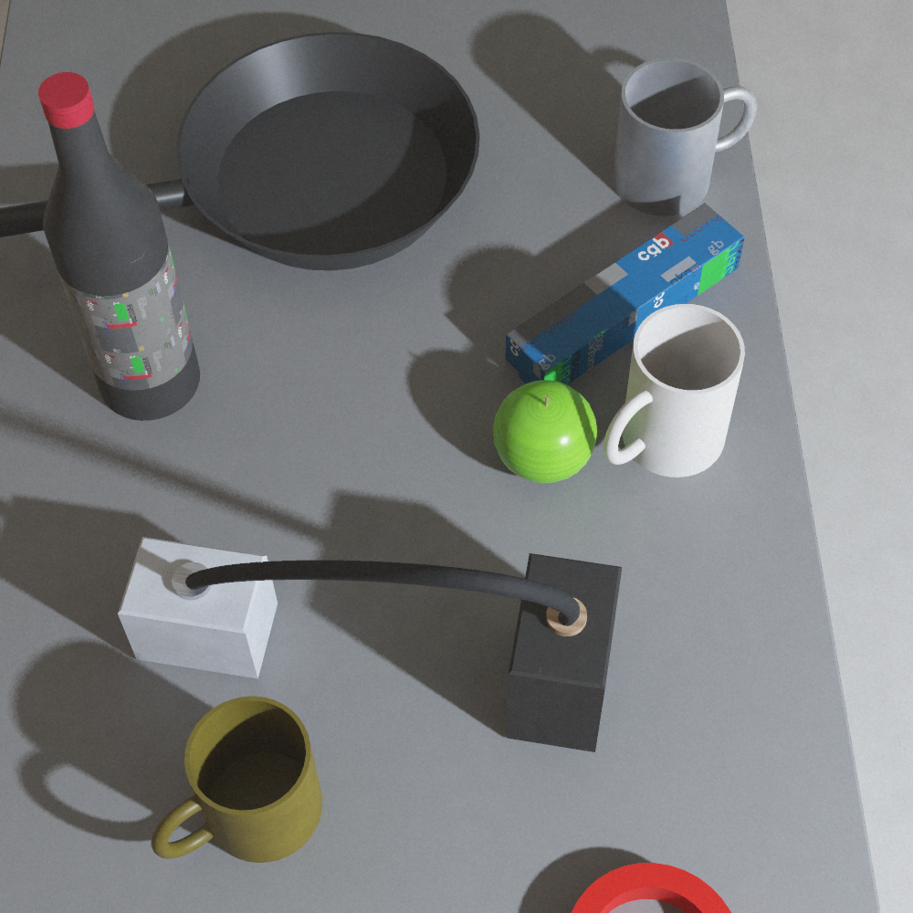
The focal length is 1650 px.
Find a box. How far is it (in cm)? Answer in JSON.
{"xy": [624, 299], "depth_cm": 122.3}
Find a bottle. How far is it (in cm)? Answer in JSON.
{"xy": [115, 264], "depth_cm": 106.5}
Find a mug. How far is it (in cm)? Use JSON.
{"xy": [247, 775], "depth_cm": 106.5}
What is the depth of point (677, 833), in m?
1.045
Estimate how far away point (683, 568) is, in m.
1.146
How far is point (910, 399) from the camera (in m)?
2.046
